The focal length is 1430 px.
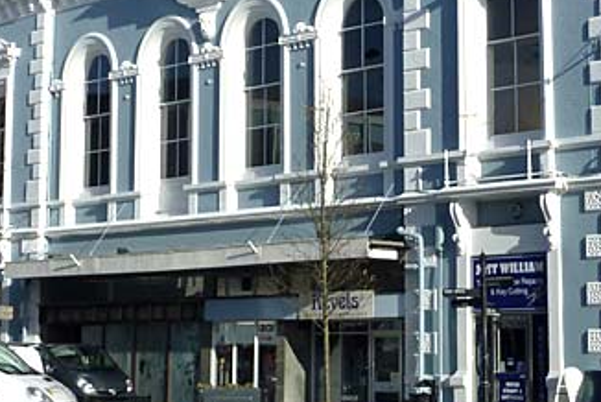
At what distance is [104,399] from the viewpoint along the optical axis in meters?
31.0

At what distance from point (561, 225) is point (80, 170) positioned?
50.3ft

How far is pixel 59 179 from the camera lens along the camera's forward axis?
123 feet

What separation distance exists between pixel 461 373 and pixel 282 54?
875 centimetres

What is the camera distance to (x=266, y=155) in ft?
107

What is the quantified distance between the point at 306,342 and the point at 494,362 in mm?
5548

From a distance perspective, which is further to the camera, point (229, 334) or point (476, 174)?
point (229, 334)

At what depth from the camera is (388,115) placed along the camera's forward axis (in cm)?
2985

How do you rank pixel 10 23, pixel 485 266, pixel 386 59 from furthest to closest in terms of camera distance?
pixel 10 23 > pixel 386 59 > pixel 485 266

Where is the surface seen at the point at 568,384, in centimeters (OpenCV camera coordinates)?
(438, 299, 2328)

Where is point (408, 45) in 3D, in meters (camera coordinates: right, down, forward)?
(2.20, -3.19, 29.12)

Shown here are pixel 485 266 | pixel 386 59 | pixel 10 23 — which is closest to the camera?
pixel 485 266

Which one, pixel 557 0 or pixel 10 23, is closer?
pixel 557 0

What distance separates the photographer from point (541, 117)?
27133mm

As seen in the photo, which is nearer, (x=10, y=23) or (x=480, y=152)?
(x=480, y=152)

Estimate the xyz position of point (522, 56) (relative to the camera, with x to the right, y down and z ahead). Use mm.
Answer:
(4334, -2823, 27637)

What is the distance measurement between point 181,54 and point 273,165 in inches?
180

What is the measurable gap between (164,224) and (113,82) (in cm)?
444

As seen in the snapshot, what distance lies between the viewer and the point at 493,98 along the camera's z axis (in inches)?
1105

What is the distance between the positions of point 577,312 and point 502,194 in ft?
8.88

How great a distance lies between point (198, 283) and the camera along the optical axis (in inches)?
1310

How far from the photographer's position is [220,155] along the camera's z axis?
33.2 meters

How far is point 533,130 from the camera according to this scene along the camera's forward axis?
2728 centimetres
